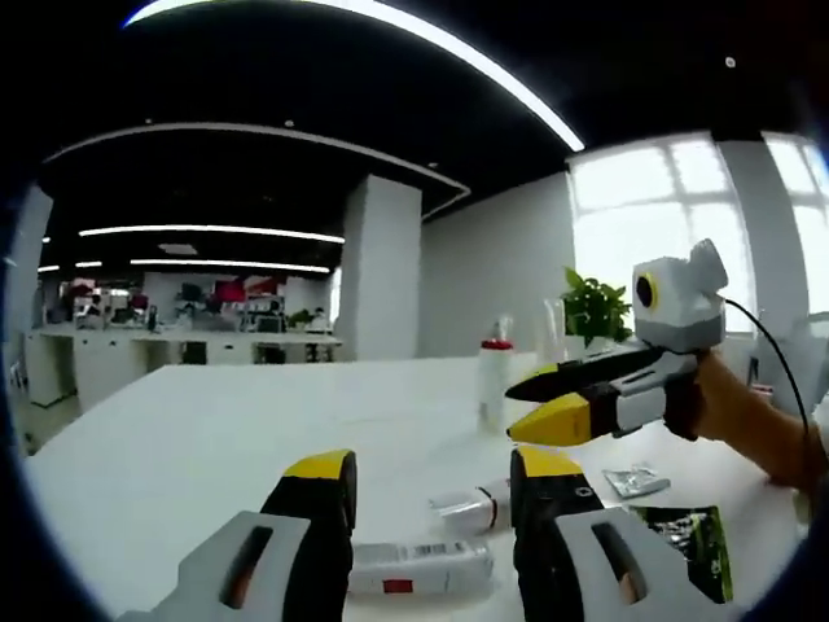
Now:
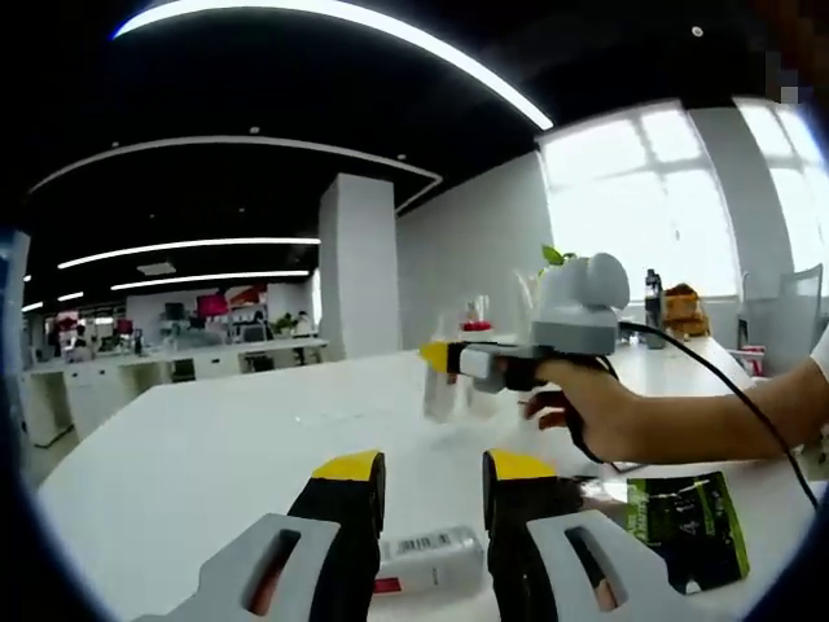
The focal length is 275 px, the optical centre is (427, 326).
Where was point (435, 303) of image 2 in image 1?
[452, 315]
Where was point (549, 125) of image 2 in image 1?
[581, 146]
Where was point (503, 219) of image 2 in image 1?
[527, 237]
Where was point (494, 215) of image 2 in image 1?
[519, 233]
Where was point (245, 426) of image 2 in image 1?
[257, 417]
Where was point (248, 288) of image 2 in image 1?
[267, 278]
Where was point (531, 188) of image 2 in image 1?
[559, 209]
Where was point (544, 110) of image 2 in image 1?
[577, 132]
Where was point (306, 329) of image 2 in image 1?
[321, 326]
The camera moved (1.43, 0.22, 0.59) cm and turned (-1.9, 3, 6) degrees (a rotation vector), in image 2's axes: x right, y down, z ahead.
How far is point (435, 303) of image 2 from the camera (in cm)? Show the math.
Same point in image 1: (452, 315)
Lens distortion: small
Corrected for the turn = (452, 315) rotated by (1.9, -3, -6) degrees = (436, 304)
Parallax in x = 436 - 435 = 1 px, too small to triangulate
Depth by eye ≈ 365.1 cm
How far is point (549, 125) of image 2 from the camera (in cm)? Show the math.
Same point in image 1: (581, 146)
Lens distortion: too large to triangulate
Depth by eye ≈ 178.2 cm
